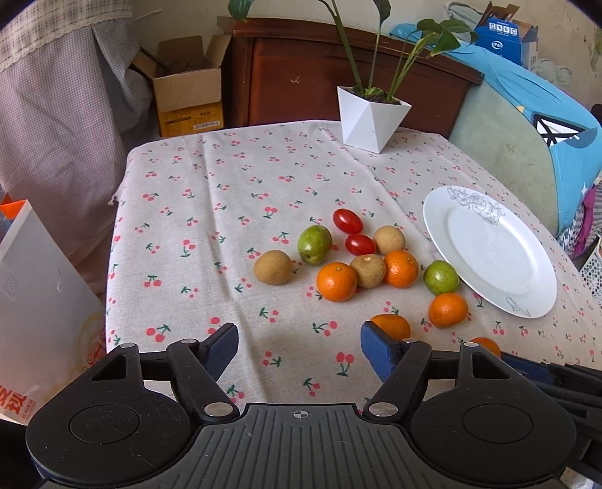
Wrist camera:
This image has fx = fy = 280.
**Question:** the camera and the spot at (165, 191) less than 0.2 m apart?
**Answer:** No

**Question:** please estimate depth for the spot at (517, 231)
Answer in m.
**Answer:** About 0.301 m

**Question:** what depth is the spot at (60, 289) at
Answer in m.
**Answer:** About 0.277 m

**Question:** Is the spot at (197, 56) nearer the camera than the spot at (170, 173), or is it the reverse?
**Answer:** The spot at (170, 173)

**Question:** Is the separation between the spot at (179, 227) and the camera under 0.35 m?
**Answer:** Yes

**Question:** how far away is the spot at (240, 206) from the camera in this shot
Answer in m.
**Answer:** About 0.267 m

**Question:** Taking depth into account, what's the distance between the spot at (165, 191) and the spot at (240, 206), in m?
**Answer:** About 0.087 m

